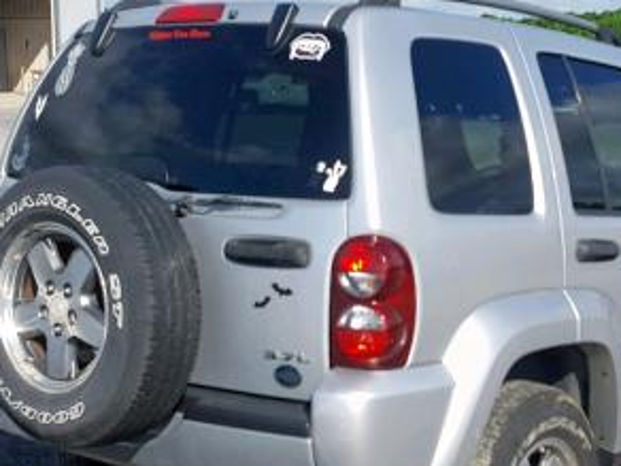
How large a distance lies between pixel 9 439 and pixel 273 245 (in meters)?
3.15

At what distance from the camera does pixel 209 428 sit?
419 cm

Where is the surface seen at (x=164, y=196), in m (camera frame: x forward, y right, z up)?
(4.39, -0.44, 0.11)

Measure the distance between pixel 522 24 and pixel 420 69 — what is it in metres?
0.88

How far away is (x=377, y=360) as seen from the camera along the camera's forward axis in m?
4.04

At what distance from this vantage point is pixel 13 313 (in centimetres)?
441

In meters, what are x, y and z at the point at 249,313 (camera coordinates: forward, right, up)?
(4.17, -0.18, -0.24)

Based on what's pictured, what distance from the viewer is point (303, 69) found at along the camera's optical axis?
4335 mm

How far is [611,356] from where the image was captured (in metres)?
4.83

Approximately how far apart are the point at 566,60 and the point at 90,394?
6.87 ft

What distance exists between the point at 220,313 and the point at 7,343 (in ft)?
2.22

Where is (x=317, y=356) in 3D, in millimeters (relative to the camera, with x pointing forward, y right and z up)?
(4062, 22, -351)

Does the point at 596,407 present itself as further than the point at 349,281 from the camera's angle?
Yes

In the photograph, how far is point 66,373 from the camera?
4296mm

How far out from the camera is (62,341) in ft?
14.1

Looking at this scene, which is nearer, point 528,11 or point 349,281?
point 349,281

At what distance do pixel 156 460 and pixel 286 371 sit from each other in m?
0.53

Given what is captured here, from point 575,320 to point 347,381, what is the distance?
38.1 inches

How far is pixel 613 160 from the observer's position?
5.09 m

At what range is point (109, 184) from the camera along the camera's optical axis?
4193 mm

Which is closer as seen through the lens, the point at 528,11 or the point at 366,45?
the point at 366,45
